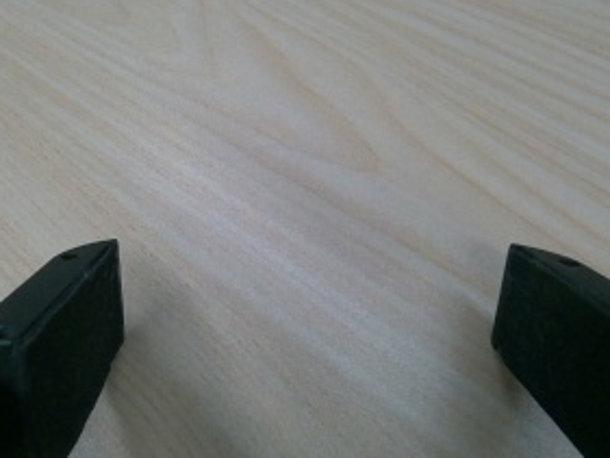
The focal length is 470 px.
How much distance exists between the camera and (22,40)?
5.53 inches

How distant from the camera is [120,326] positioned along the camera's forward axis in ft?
0.324

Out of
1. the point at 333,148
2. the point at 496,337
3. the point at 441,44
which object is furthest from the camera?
the point at 441,44

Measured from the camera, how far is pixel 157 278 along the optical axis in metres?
0.107

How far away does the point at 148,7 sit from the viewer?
0.151m

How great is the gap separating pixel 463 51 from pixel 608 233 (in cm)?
6.8

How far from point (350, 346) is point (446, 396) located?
0.85 inches

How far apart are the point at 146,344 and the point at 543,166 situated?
11.2 cm

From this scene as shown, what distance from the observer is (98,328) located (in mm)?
75

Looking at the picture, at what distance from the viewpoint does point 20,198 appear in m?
0.114

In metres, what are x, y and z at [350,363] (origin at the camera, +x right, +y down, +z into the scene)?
(0.009, 0.029, 0.102)

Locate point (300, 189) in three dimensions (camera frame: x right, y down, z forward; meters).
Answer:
(-0.001, -0.010, 0.122)

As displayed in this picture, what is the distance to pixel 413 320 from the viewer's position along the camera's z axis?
108 mm

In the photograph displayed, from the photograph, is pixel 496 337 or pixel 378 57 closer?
pixel 496 337

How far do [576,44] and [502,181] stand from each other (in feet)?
0.209

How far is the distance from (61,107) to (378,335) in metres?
0.106

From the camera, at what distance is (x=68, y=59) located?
13.8 cm

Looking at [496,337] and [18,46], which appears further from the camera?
[18,46]

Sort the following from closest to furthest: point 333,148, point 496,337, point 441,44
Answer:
point 496,337, point 333,148, point 441,44

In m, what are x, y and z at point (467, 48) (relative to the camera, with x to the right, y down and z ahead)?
(0.050, -0.056, 0.153)

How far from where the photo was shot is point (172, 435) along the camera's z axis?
0.092 m

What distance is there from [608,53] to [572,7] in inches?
0.86

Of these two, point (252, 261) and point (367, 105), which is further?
point (367, 105)
